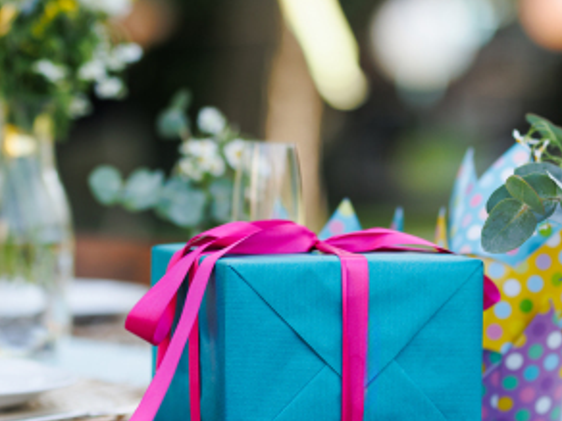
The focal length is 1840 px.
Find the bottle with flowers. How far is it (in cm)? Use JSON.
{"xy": [25, 104], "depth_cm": 203.4}
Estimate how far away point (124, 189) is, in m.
1.939
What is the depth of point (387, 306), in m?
1.492
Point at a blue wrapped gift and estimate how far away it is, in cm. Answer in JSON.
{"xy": [306, 360], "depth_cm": 148.1}
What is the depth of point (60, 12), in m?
2.011
